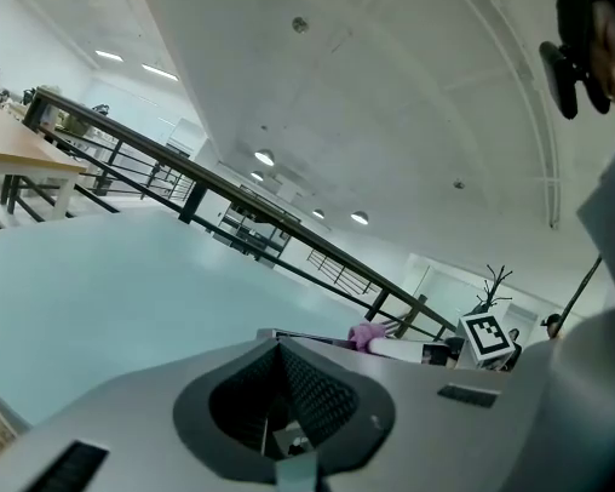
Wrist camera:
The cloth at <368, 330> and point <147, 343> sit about 0.3 m from each other.
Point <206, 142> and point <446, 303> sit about 7.5 m from each other.
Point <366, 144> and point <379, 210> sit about 2.3 m from each other.
